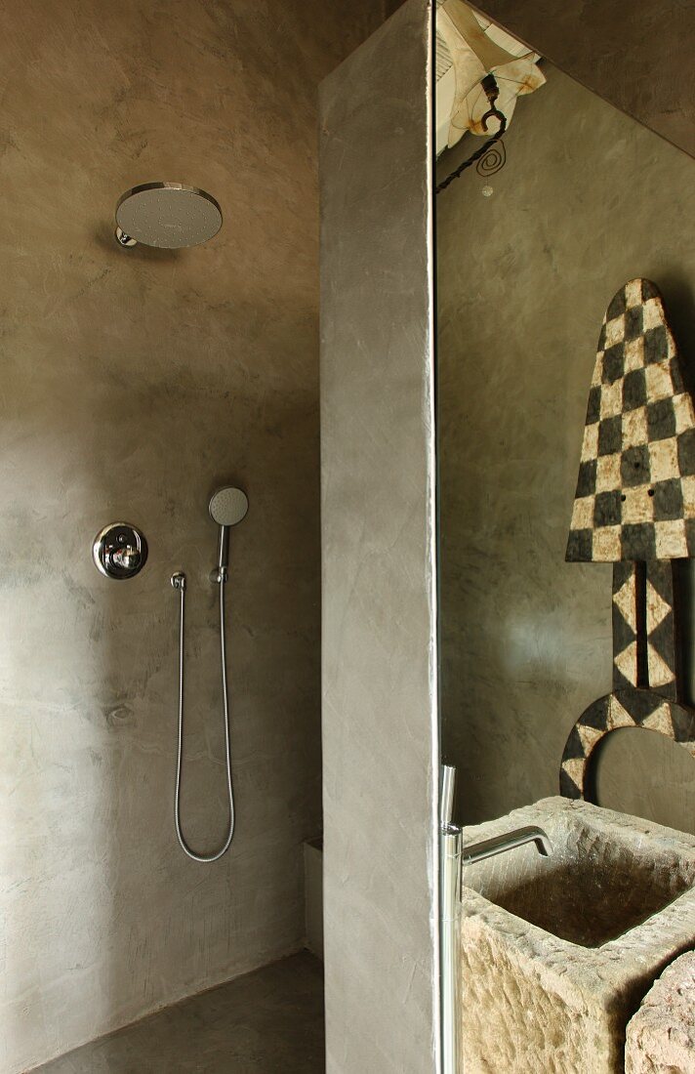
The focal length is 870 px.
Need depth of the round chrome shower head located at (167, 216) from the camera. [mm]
1876 millimetres

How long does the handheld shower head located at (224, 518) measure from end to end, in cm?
24.0 centimetres

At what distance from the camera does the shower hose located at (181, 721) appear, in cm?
214.6 centimetres

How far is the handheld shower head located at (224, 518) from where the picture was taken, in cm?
215.6 centimetres

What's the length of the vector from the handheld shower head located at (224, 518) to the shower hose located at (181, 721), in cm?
51.2 centimetres

